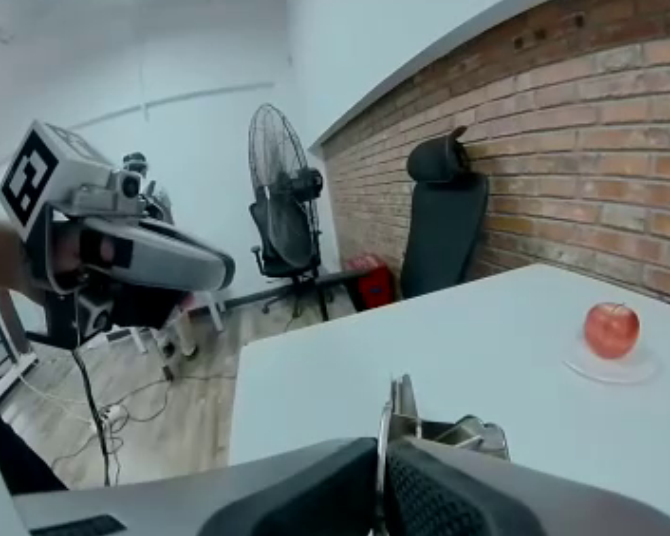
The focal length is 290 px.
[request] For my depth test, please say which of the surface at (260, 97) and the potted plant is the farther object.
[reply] No potted plant in view, so I can't say.
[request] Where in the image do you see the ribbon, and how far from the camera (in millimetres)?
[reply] I don't see a ribbon.
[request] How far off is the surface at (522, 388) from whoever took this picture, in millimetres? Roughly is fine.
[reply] The surface at (522, 388) sits about 294 mm away.
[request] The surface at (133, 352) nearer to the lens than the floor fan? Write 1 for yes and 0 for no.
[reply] 0
